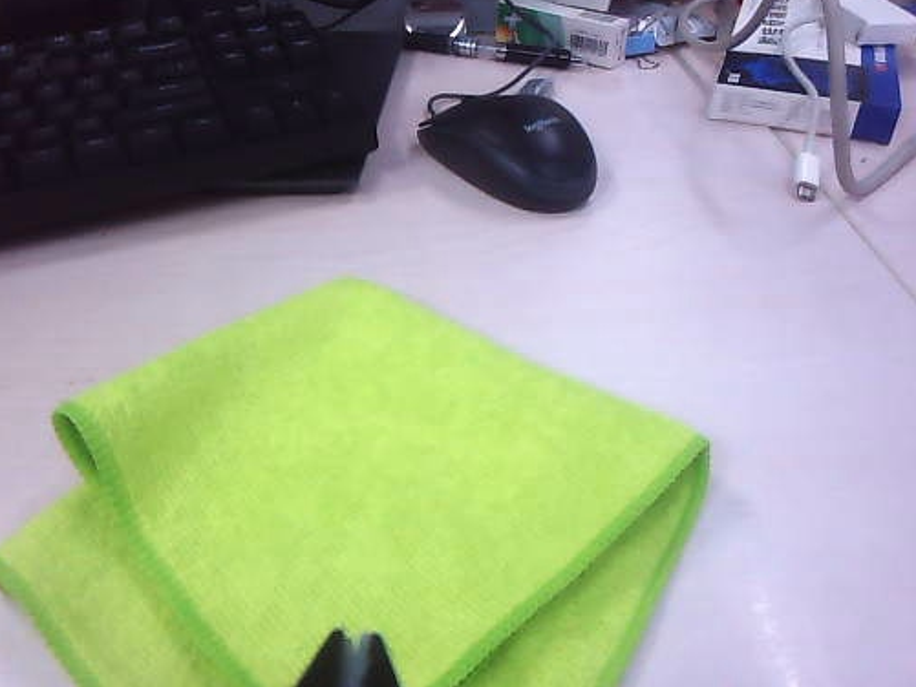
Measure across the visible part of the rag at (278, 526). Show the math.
Physical size ≈ 17.5 cm
Opposite edges: (53, 425), (621, 681)
Size in pixels = √((621 − 53)² + (681 − 425)²) = 623 px
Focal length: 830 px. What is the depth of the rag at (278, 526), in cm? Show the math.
Depth = focal length × physical size ÷ size in pixels = 830 × 17.5 ÷ 623 = 23.3 cm
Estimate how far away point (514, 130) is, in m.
0.40
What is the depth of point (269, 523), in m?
0.24
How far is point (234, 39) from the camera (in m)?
0.45
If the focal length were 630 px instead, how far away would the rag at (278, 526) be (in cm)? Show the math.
Depth = focal length × physical size ÷ size in pixels = 630 × 17.5 ÷ 623 = 17.7 cm
